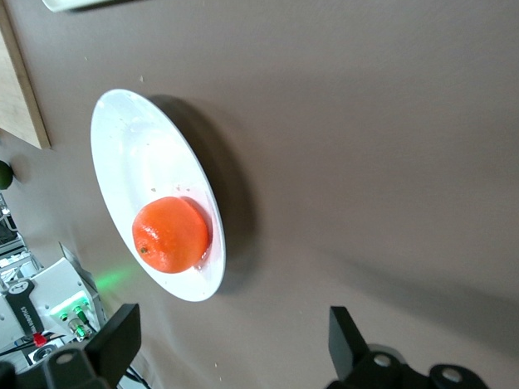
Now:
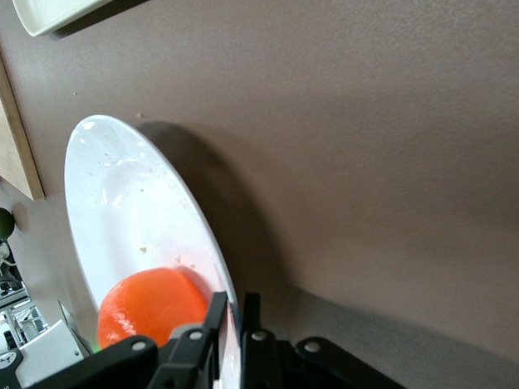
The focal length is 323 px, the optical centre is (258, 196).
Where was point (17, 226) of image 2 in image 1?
[15, 178]
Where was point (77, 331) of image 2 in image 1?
[79, 265]
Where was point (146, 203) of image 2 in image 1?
[147, 142]
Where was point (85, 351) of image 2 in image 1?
[85, 282]
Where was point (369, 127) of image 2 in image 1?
[278, 89]
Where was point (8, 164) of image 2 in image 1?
[14, 117]
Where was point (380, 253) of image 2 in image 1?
[286, 161]
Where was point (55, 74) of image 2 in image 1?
[67, 41]
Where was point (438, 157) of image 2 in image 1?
[307, 105]
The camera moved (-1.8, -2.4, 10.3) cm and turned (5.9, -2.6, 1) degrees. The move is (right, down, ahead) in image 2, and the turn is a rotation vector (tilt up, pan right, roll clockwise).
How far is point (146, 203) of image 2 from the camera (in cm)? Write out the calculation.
In image 1: (147, 142)
Lens distortion: small
With the camera's turn undone = (147, 142) rotated by (-5.9, 2.6, -1) degrees = (164, 178)
Parallax in y = 178 - 203 = -25 px
Pixels from centre = 178 - 196 = -18 px
Depth = (focal length × move down - pixels from centre × move ahead) / parallax = (323 × (-2.4) - (-18) × 10.3) / (-25) = (-775.2 - (-185.4)) / (-25) = -589.8 / (-25) = 23.6 cm
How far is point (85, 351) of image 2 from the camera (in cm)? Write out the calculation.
In image 1: (85, 282)
Lens distortion: small
With the camera's turn undone = (85, 282) rotated by (-5.9, 2.6, -1) degrees = (100, 319)
Parallax in y = 319 - 351 = -32 px
Pixels from centre = 319 - 196 = 123 px
Depth = (focal length × move down - pixels from centre × move ahead) / parallax = (323 × (-2.4) - 123 × 10.3) / (-32) = (-775.2 - 1266.9) / (-32) = -2042.1 / (-32) = 63.8 cm
